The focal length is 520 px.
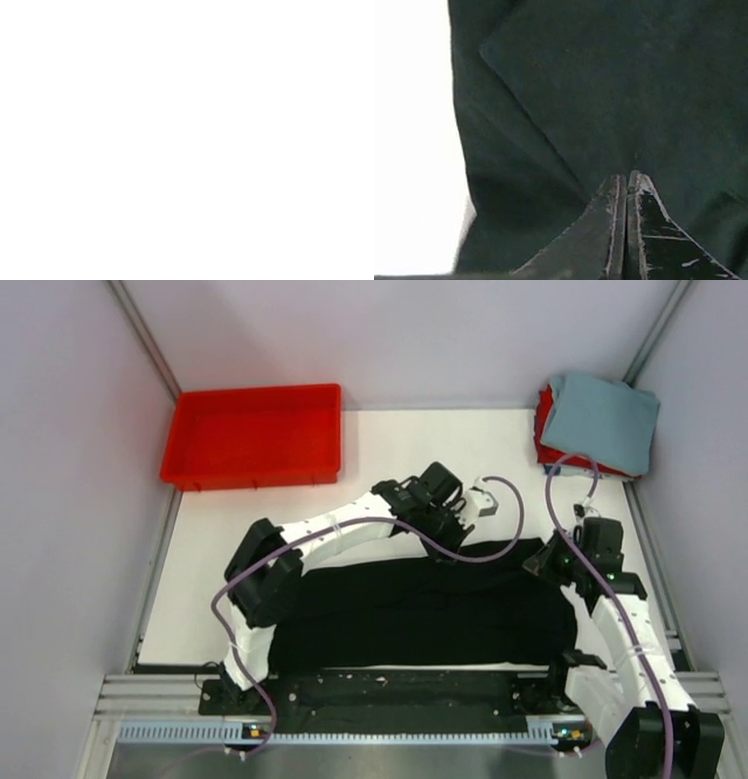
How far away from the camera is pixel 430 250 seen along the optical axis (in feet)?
0.741

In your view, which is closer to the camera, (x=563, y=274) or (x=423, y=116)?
(x=563, y=274)

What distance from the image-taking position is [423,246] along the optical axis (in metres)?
0.225

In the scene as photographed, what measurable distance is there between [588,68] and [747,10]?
69 mm

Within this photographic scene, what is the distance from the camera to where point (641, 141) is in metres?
0.211

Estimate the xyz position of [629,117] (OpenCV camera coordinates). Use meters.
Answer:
(0.028, -0.009, 0.208)

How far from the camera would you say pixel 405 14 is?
19.8 cm

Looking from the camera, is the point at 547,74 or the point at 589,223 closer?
the point at 589,223

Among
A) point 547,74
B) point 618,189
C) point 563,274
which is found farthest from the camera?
point 547,74

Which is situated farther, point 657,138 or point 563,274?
point 657,138

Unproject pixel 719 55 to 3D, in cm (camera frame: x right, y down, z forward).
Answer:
(6.5, -3.5, 20.5)

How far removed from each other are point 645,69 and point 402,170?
0.343 ft

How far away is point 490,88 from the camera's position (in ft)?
0.664

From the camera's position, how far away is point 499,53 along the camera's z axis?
7.69 inches

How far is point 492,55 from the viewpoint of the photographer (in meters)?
0.196

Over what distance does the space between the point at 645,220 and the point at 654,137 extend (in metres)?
0.110

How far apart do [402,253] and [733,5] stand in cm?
17.0

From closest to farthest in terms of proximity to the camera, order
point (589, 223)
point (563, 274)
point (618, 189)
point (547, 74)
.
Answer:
point (563, 274), point (589, 223), point (618, 189), point (547, 74)

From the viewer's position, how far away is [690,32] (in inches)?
7.93

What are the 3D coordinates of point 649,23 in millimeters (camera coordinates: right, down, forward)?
(34, -45, 198)

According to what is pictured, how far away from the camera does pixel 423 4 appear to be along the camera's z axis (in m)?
0.198

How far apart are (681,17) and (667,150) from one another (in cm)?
5.4

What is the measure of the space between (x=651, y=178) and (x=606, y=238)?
12.2 centimetres
